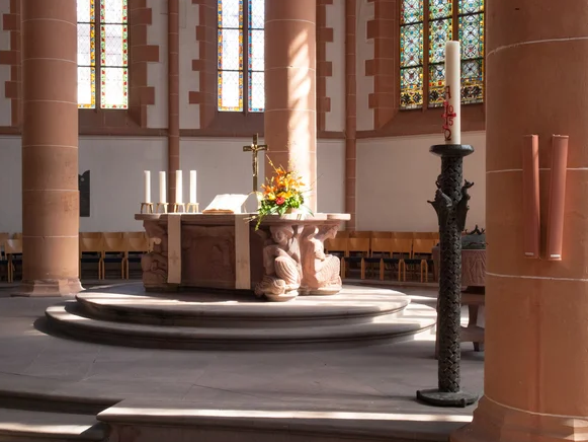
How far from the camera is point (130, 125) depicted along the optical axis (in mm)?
17313

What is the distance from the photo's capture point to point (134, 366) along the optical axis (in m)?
6.67

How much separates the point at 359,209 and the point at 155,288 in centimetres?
858

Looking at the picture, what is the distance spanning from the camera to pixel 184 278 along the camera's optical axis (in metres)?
9.58

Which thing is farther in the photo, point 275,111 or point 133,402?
point 275,111

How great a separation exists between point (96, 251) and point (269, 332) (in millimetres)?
8638

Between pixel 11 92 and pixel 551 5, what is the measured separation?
15.3 m

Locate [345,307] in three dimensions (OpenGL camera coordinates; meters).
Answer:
(0.52, -0.86, -8.09)

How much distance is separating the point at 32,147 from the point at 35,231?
1.24 metres

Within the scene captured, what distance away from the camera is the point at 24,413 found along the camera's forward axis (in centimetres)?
561

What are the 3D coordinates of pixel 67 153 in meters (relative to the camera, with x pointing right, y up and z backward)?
(-3.39, 1.01, -12.14)

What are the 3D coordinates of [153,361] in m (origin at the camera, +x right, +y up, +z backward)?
(-1.19, -1.19, -6.88)

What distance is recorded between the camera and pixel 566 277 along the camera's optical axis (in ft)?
12.2

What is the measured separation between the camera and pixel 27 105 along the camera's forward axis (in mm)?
12002

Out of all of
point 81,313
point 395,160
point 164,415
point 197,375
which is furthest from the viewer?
point 395,160

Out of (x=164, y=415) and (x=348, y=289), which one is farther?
(x=348, y=289)

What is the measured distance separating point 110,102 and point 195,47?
2.22 m

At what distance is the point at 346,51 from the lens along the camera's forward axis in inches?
693

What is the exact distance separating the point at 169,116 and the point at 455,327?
42.8 feet

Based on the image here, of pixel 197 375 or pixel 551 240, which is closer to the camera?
pixel 551 240

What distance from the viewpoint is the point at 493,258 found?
157 inches

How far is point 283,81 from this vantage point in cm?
1014

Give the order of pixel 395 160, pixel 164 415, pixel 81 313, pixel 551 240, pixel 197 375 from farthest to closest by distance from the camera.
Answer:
pixel 395 160 → pixel 81 313 → pixel 197 375 → pixel 164 415 → pixel 551 240
